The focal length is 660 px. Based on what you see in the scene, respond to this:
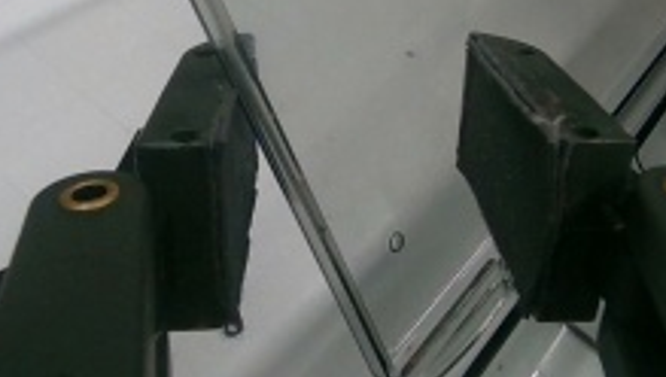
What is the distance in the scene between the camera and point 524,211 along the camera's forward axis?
0.272 feet

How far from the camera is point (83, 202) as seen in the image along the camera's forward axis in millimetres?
73

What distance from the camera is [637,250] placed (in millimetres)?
71

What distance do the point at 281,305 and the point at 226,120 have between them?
0.079 meters

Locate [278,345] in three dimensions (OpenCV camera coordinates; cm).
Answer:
(-1.2, 3.4, 14.8)

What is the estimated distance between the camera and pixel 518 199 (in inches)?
3.30

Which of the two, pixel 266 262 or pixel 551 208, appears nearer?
pixel 551 208

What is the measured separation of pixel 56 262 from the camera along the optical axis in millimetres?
65

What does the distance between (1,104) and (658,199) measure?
0.519 feet

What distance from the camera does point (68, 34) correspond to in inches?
7.39

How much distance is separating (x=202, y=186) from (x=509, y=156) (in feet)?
0.129

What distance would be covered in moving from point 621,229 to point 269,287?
95 millimetres

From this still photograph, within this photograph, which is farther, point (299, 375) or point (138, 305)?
point (299, 375)

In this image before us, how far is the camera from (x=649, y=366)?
70 mm

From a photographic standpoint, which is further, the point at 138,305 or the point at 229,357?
the point at 229,357

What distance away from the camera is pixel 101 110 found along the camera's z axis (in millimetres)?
175

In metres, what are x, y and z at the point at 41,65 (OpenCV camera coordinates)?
(-0.081, -0.034, 0.179)

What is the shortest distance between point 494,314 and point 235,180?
5.4 cm

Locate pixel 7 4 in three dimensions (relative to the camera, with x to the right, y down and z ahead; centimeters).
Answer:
(-9.6, -5.4, 19.0)

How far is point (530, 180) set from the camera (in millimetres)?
80

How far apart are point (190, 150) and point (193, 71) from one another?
0.023 metres
